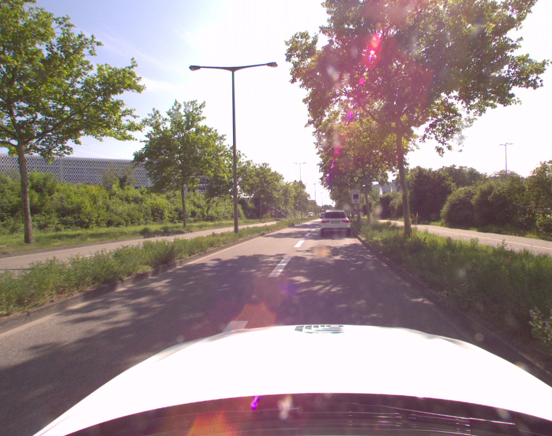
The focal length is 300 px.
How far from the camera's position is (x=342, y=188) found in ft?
173

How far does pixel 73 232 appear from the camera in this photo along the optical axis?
98.7ft

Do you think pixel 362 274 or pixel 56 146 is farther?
pixel 56 146

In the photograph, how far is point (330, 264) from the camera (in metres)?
8.40

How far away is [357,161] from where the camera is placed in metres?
27.9

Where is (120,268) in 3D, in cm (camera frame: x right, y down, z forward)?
(-333, 108, 712)

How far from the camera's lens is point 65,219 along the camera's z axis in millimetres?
31028

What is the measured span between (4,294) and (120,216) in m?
37.0

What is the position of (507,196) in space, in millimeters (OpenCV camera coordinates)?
(13906, -1283, 16218)

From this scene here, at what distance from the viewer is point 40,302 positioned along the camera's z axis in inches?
200

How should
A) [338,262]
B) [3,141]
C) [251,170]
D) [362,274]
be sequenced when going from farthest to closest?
[251,170] > [3,141] > [338,262] > [362,274]

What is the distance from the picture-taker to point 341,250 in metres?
11.4

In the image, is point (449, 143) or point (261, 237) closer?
point (449, 143)

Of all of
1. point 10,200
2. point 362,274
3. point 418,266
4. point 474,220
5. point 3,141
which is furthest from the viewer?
point 10,200

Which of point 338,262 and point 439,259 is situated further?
point 338,262

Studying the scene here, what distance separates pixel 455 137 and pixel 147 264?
13.1 meters

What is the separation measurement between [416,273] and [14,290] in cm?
692

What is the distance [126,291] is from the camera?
6.35 m

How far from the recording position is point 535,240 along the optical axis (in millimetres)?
11536

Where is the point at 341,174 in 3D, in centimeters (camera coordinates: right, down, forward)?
(855, -547, 3768)

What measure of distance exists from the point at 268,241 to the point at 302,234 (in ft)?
13.4

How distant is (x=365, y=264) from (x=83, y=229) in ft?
103

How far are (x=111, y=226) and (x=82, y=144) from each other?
1910 cm
